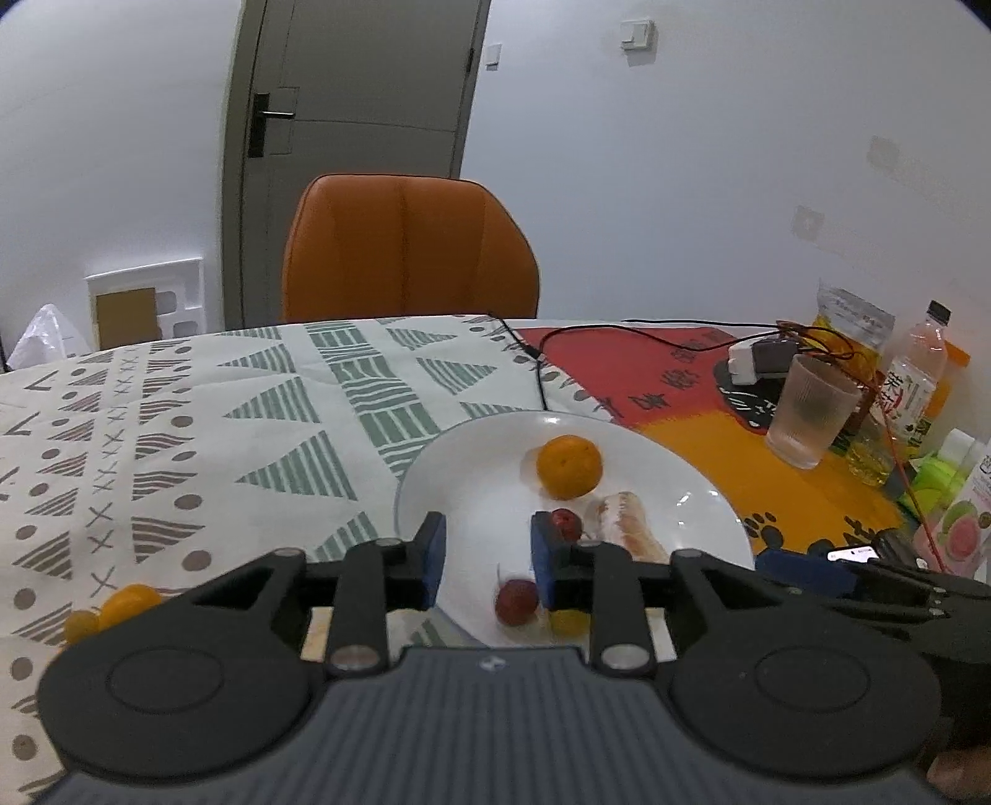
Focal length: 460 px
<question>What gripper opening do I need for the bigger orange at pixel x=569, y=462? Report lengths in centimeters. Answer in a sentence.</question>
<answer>The bigger orange at pixel x=569, y=462 is approximately 4.2 cm in width.</answer>
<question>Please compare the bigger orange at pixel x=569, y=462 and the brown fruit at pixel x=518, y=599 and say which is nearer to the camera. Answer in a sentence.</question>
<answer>In the comparison between the bigger orange at pixel x=569, y=462 and the brown fruit at pixel x=518, y=599, the closer to the camera is the brown fruit.</answer>
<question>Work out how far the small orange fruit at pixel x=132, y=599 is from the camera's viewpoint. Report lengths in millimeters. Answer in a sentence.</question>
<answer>Measured from the camera, the small orange fruit at pixel x=132, y=599 is 145 mm away.</answer>
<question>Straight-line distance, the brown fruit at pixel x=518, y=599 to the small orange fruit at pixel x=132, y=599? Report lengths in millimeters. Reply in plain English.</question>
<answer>Straight-line distance, the brown fruit at pixel x=518, y=599 to the small orange fruit at pixel x=132, y=599: 184 mm.</answer>
